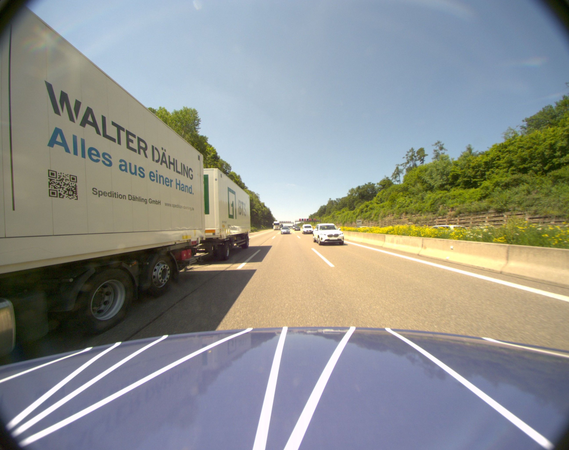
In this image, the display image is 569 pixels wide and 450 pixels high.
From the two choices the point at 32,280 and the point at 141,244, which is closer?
the point at 32,280

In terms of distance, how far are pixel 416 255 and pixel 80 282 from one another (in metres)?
11.0

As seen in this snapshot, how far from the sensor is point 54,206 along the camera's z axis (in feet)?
7.92

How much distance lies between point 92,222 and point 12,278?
1.02 metres

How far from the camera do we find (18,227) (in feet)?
6.83

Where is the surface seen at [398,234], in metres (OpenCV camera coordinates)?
(7.02, 0.46, 12.42)

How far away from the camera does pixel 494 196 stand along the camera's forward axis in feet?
93.8

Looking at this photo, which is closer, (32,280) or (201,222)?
(32,280)

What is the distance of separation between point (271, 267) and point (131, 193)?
5.54 metres

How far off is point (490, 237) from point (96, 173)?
1030 centimetres

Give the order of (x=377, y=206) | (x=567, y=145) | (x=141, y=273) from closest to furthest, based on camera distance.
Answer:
(x=141, y=273) < (x=567, y=145) < (x=377, y=206)

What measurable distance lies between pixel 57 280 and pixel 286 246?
45.2 ft

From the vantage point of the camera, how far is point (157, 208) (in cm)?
435

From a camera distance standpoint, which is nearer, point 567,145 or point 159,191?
point 159,191

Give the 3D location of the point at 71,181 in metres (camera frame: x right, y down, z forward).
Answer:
(-2.79, -0.59, 2.59)

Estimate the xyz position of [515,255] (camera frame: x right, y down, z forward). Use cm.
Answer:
(623, 77, 541)

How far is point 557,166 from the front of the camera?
1016 inches

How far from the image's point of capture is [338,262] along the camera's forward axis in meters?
8.80

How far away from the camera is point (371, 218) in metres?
69.2

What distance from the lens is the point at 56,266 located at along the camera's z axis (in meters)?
2.42

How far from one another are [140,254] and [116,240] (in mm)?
628

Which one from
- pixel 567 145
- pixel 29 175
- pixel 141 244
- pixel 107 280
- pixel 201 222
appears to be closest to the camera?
pixel 29 175

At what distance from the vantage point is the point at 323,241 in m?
15.9
